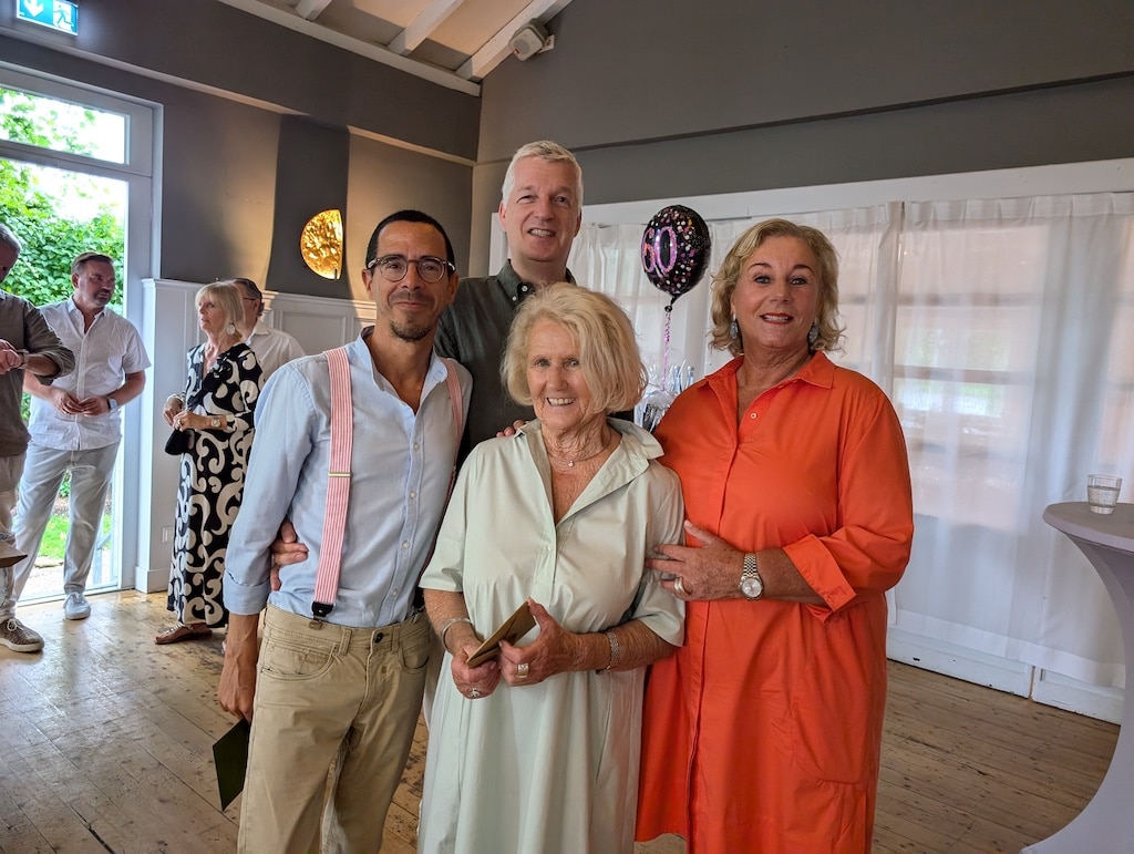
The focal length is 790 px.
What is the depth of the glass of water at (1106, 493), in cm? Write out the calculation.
Opposite edges: (1104, 474), (1104, 514)
True size ≈ 11.2 cm
Size in pixels = 514 − 474 = 40 px
Depth = focal length × true size ÷ size in pixels = 790 × 11.2 ÷ 40 = 221.2 cm
